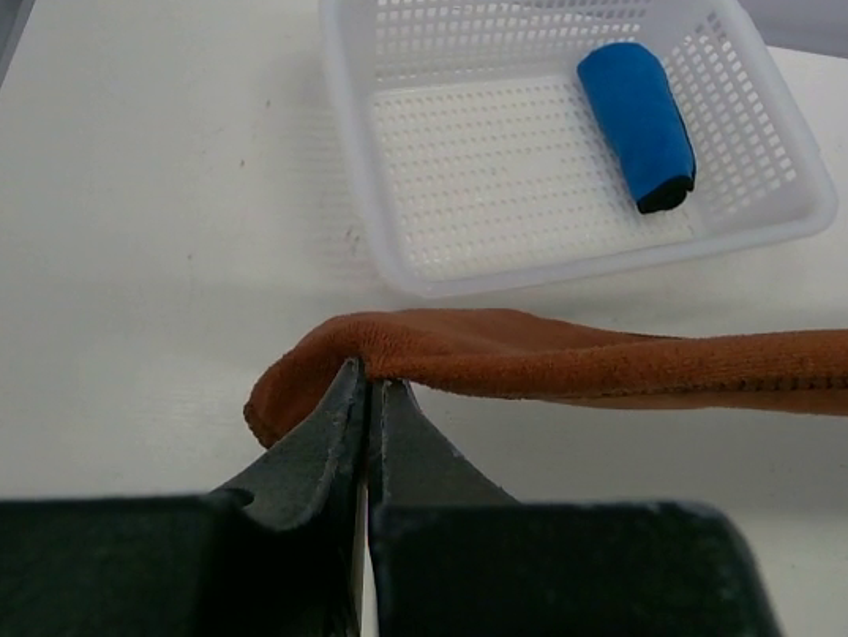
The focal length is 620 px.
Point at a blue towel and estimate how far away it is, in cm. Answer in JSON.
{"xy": [624, 79], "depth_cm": 53.3}
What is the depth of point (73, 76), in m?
0.508
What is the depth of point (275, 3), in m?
0.567
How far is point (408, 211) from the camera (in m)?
0.503
